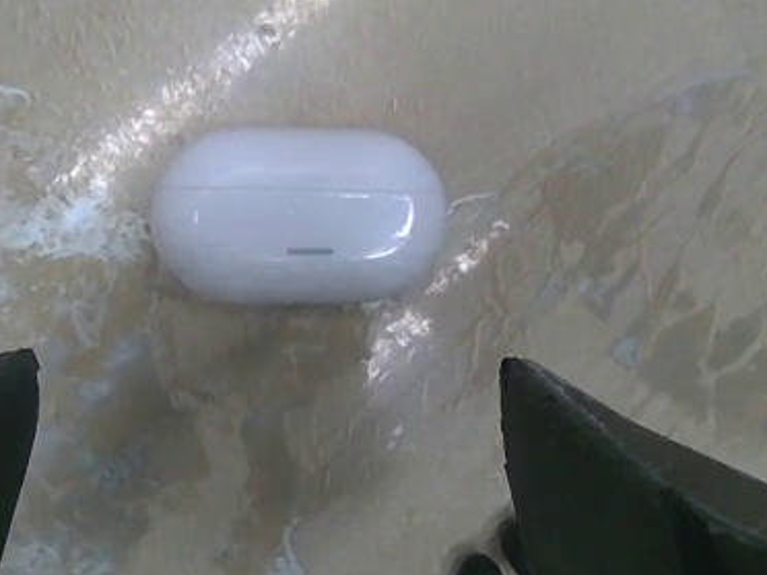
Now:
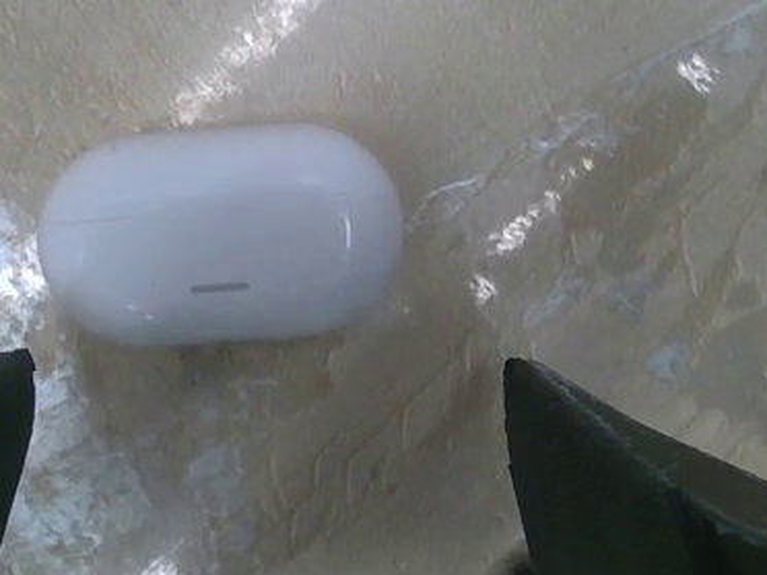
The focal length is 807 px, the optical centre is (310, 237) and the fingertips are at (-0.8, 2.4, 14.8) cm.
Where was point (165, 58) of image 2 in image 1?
[255, 73]
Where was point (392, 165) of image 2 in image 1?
[440, 171]
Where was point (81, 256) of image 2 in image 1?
[195, 216]
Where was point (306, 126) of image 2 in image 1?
[377, 132]
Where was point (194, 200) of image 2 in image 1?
[295, 178]
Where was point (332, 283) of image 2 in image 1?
[395, 256]
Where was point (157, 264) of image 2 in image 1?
[259, 228]
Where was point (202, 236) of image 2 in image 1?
[298, 208]
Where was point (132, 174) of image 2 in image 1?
[245, 153]
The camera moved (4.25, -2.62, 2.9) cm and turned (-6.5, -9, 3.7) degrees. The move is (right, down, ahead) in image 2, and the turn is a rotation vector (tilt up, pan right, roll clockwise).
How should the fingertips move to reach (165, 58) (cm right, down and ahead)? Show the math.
Match in image 1: (255, 73)
Lens distortion: small
Without the rotation = (255, 73) rotated by (6.5, 9, -3.7) degrees = (368, -25)
Disparity in x = 368 - 165 = 203 px
Pixels from centre = 368 - 310 = 58 px
Depth = (focal length * move right - pixels from centre * move ahead) / disparity = (807 * 4.25 - 58 * 2.9) / 203 = (3429.75 - 168.2) / 203 = 3261.55 / 203 = 16.1 cm
Right of the camera = (x - centre x) * depth / focal length = (165 - 310) * 16.1 / 807 = -2.9 cm
Down from the camera = (y - centre y) * depth / focal length = (58 - 237) * 16.1 / 807 = -3.6 cm
Offset = (right, down, depth) - fingertips = (-2.9, -3.6, 16.1) - (-0.8, 2.4, 14.8) = (-2.1, -6.0, 1.3) cm
Between the fingers? no
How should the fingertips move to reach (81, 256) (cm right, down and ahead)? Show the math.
Match in image 1: (195, 216)
Lens distortion: small
Without the rotation = (195, 216) rotated by (6.5, 9, -3.7) degrees = (318, 128)
Disparity in x = 318 - 81 = 237 px
Pixels from centre = 318 - 310 = 8 px
Depth = (focal length * move right - pixels from centre * move ahead) / disparity = (807 * 4.25 - 8 * 2.9) / 237 = (3429.75 - 23.2) / 237 = 3406.55 / 237 = 14.4 cm
Right of the camera = (x - centre x) * depth / focal length = (81 - 310) * 14.4 / 807 = -4.1 cm
Down from the camera = (y - centre y) * depth / focal length = (256 - 237) * 14.4 / 807 = 0.3 cm
Offset = (right, down, depth) - fingertips = (-4.1, 0.3, 14.4) - (-0.8, 2.4, 14.8) = (-3.3, -2.1, -0.4) cm
Between the fingers? maybe
